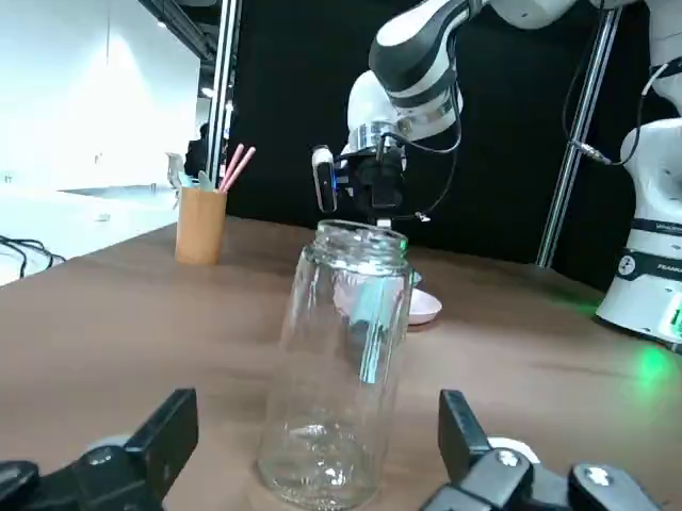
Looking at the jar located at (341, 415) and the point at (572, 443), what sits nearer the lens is the jar located at (341, 415).
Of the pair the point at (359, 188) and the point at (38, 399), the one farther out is the point at (359, 188).
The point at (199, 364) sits 389 mm from the camera.
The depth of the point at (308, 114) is 1314 mm.
